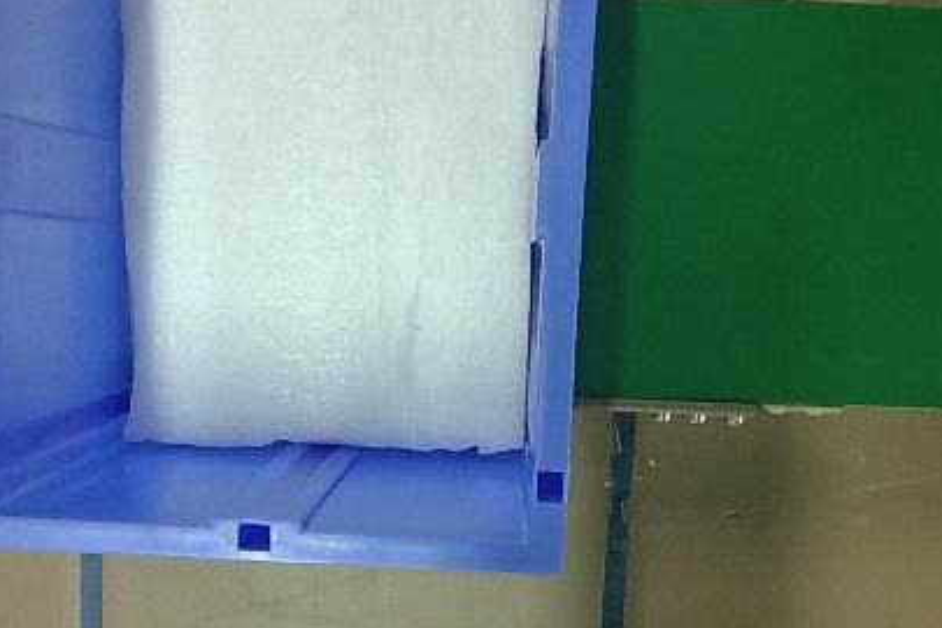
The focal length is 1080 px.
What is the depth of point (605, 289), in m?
0.405
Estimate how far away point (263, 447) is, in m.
0.455
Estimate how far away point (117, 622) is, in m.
0.497
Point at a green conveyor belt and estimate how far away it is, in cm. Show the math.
Location: (861, 205)
Edges: (916, 406), (934, 11)
Span in the image = √((934 - 916)² + (406 - 11)²) = 395 px
Real span ≈ 14.6 cm
Depth = focal length × real span / span in the image = 1080 × 14.6 / 395 = 39.9 cm
